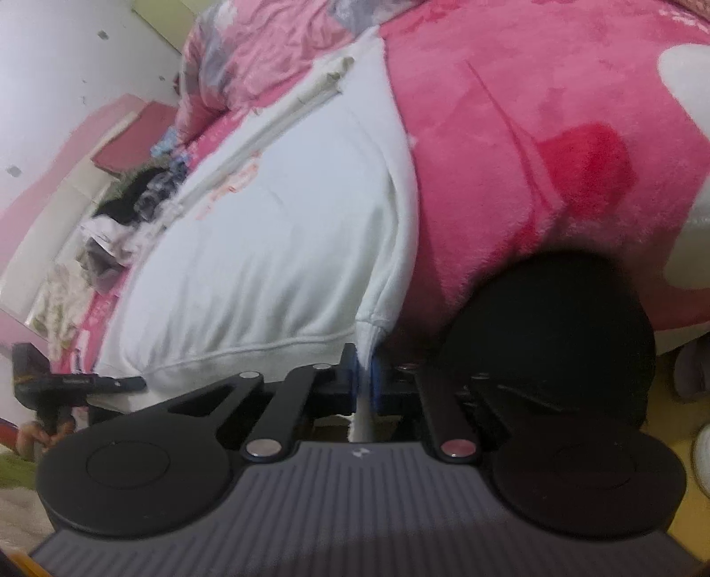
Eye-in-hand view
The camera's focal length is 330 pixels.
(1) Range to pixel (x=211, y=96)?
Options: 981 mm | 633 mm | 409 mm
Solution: 981 mm
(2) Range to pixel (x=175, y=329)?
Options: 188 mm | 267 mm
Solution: 267 mm
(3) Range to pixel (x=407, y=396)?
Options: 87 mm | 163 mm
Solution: 87 mm
